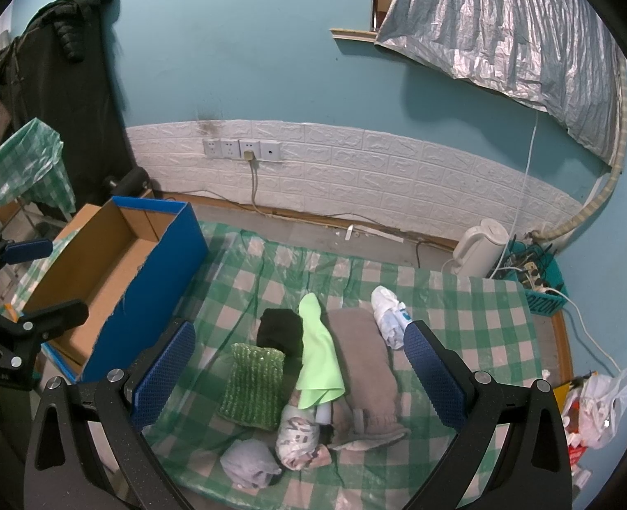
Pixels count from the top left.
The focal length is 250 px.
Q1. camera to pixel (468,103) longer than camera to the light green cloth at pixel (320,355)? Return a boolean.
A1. true

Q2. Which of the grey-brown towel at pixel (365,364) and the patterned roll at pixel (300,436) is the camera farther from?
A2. The grey-brown towel is farther.

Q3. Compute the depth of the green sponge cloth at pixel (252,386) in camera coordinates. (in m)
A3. Approximately 0.275 m.

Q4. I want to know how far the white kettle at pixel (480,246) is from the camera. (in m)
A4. Close to 0.705 m.

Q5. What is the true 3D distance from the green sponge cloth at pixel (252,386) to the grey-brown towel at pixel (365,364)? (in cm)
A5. They're about 14.2 cm apart.

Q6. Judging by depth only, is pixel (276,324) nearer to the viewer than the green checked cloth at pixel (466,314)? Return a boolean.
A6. true

